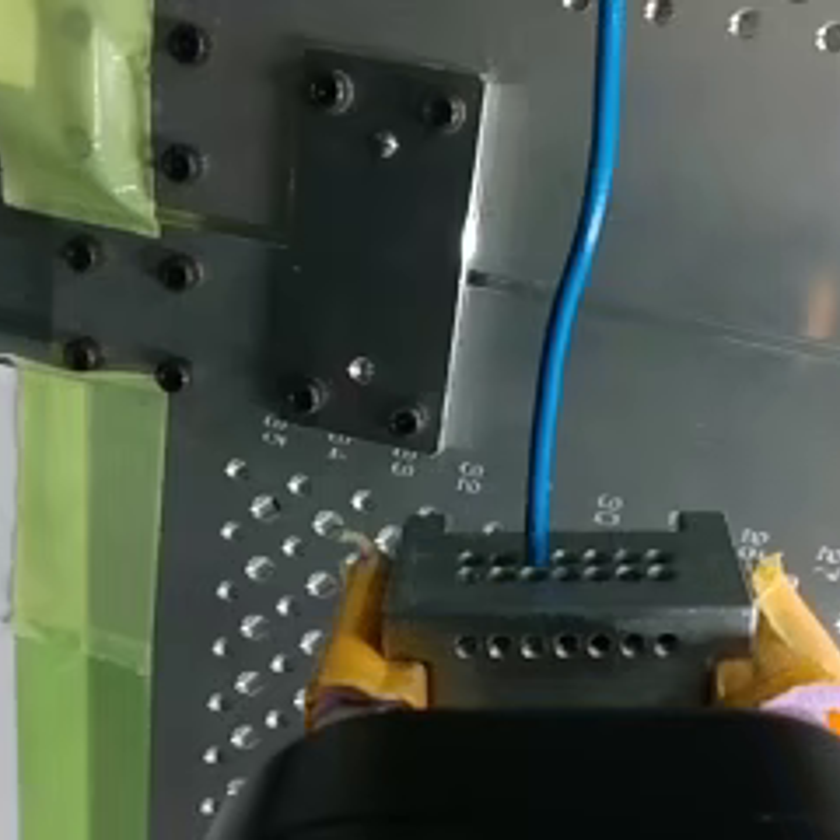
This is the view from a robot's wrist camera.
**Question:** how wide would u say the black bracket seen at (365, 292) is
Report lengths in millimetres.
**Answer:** roughly 47 mm

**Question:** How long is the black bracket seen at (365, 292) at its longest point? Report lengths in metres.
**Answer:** roughly 0.098 m

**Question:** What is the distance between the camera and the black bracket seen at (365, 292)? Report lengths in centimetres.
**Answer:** roughly 28.2 cm

